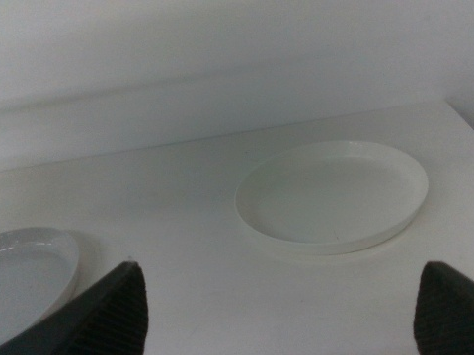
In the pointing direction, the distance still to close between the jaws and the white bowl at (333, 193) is 318 mm.
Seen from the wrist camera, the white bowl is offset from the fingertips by 70 mm right.
